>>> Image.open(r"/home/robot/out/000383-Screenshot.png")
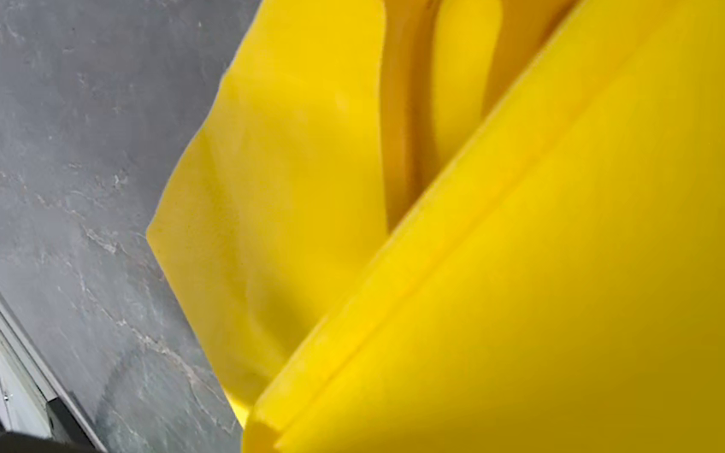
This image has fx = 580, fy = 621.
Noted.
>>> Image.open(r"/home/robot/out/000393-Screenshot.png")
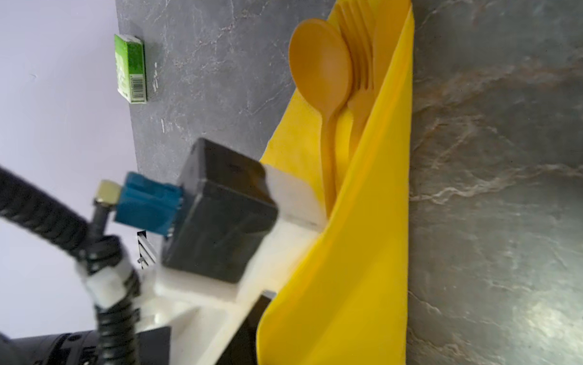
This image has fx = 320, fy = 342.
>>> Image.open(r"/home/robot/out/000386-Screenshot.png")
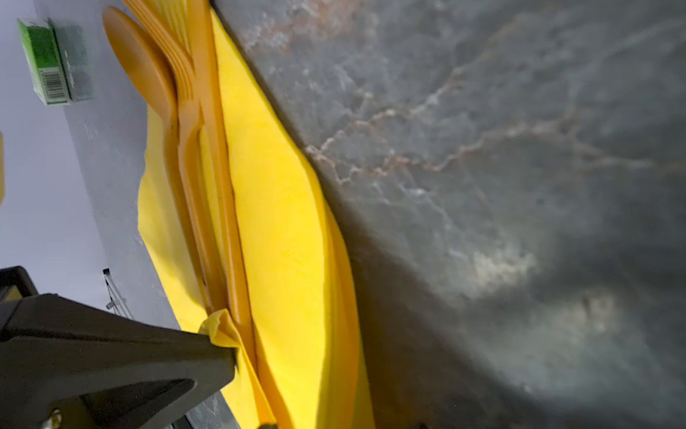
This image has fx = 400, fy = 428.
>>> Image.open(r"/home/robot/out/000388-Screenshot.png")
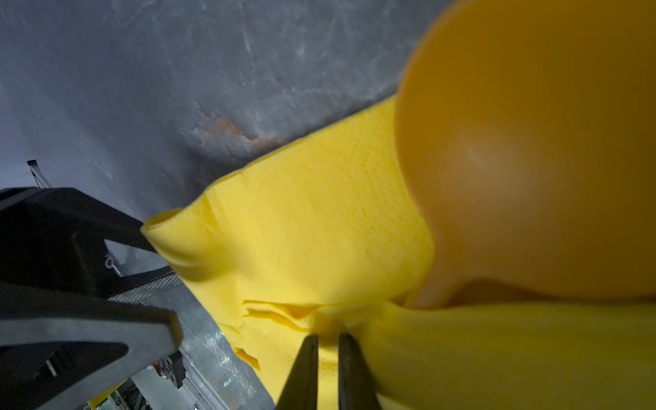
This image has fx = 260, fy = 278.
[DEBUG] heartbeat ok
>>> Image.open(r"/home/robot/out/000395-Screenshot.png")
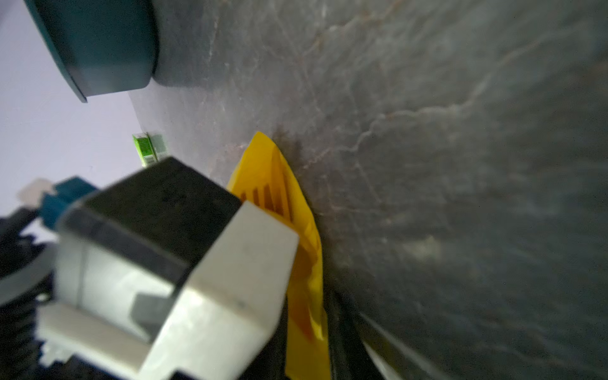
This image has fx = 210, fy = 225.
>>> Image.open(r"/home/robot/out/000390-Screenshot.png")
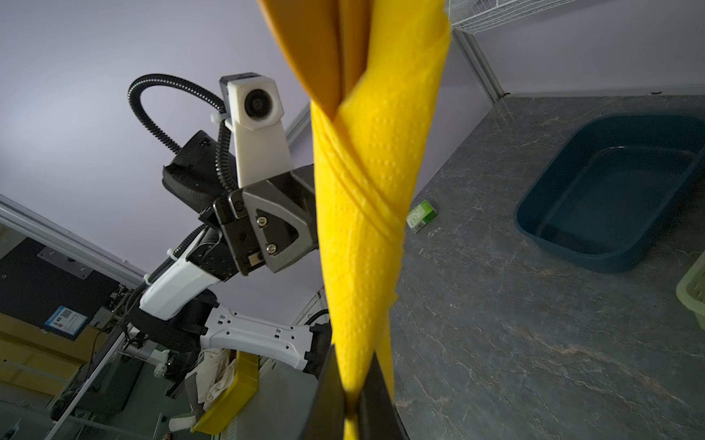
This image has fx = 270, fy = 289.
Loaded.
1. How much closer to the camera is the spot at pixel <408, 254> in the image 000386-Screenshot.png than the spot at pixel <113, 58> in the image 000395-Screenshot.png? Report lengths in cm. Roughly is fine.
8
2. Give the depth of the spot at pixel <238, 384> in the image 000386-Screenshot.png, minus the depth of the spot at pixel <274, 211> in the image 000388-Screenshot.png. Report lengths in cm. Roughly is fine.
9
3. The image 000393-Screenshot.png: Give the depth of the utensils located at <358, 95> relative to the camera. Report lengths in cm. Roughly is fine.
16
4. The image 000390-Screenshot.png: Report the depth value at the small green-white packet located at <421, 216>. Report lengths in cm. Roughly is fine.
72
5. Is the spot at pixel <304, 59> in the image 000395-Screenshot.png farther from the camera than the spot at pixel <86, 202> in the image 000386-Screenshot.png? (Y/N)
N
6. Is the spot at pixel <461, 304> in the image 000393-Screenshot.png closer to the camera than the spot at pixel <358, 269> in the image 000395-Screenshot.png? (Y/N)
N
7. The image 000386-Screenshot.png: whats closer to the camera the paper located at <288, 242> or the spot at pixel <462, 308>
spot at pixel <462, 308>
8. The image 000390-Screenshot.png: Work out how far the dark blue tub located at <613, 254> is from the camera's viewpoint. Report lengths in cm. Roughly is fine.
35
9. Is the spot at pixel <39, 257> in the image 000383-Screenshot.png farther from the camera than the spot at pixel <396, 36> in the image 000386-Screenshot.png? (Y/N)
Y
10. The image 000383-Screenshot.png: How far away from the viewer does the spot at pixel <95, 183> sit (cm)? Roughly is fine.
24
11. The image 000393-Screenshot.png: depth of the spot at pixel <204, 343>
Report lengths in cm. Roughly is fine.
11
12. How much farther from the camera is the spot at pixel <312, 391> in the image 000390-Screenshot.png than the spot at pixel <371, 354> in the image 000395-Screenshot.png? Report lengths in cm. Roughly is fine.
59
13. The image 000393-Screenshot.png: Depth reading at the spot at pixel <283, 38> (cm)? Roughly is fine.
21
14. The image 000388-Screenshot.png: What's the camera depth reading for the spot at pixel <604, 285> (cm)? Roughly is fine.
4
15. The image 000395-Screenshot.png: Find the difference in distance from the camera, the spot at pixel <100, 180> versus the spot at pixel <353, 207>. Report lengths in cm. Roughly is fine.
47
